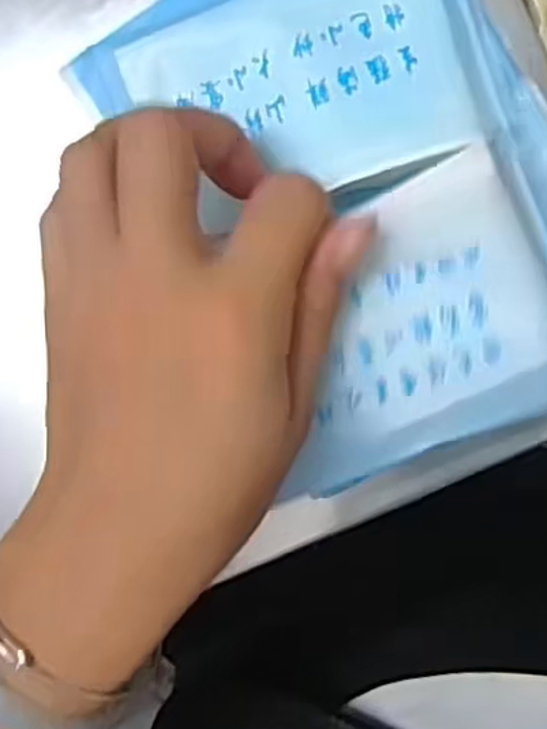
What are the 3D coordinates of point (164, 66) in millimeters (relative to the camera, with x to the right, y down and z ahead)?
(-34, -93, 272)

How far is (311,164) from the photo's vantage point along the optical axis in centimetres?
25.5

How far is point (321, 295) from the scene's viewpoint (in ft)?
0.76

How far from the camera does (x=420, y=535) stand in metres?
0.48

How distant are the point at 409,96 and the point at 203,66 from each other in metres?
0.07

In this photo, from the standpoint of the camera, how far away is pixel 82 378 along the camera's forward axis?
0.755ft

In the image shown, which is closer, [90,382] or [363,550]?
[90,382]

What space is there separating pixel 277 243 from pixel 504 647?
35.2cm

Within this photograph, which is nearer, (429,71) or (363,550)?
(429,71)

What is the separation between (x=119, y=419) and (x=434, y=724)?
0.23 meters

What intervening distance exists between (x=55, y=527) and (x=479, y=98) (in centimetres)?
16.8

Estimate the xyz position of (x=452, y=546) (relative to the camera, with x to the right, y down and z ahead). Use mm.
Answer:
(101, 103, 485)

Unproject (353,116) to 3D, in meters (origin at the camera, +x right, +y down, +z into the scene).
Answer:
(0.024, -0.072, 0.252)

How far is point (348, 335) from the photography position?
0.25 metres

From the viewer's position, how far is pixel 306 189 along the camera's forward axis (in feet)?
0.76

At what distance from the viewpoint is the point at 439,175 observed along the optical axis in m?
0.24

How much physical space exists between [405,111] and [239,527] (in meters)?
0.13

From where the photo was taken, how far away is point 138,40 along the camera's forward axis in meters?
0.27

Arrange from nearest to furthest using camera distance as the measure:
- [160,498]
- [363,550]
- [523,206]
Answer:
1. [160,498]
2. [523,206]
3. [363,550]

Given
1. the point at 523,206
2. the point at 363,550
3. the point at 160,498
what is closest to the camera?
the point at 160,498

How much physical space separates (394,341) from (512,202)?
0.169 feet

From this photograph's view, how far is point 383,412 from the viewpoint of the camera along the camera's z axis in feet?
0.83

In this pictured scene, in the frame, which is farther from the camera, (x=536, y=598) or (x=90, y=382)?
(x=536, y=598)
